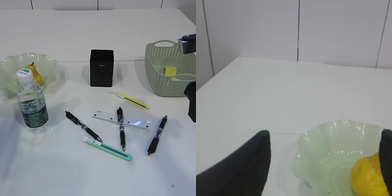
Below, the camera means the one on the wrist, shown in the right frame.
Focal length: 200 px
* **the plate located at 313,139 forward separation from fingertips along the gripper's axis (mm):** 205
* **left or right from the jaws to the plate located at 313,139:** left
